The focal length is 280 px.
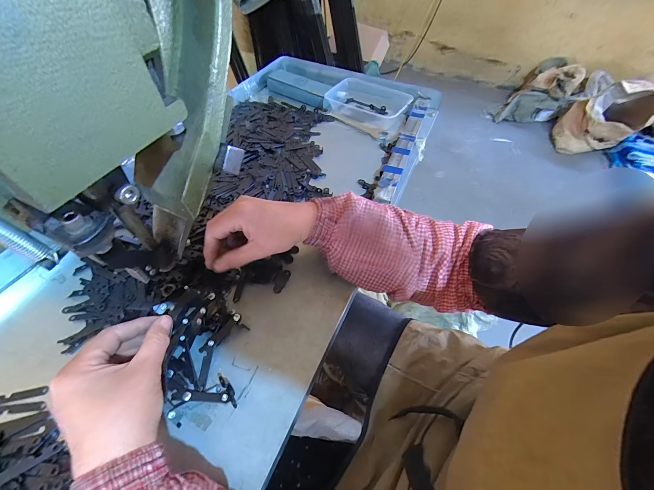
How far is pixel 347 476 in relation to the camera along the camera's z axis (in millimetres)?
454

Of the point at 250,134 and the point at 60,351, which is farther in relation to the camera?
the point at 250,134

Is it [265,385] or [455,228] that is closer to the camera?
[265,385]

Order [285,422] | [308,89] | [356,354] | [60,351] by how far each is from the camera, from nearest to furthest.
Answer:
[285,422] → [60,351] → [356,354] → [308,89]

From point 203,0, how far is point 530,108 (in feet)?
8.266

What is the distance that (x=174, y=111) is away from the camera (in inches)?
6.61

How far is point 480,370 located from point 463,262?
219 millimetres

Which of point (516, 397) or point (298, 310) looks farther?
point (298, 310)

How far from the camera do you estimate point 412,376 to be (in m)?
0.480

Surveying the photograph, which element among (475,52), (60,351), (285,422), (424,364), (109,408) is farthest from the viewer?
(475,52)

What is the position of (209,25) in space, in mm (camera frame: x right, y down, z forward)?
(-72, -134, 174)

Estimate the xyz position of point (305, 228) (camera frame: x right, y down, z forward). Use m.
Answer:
(-0.024, -0.019, 0.325)

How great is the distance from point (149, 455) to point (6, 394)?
215mm

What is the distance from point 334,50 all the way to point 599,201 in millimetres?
1782

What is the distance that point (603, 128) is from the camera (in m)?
1.695

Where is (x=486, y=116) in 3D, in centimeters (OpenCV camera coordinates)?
(115.9, -93.7, 207.2)

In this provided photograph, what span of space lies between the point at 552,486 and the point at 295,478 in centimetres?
55.6

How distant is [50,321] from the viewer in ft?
1.089

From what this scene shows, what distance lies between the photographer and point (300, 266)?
38.9 cm

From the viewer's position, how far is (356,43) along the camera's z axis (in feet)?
4.953

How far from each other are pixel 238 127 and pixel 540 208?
1.893 meters

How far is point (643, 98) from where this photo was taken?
5.488 feet

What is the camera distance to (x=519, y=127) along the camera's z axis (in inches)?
80.08
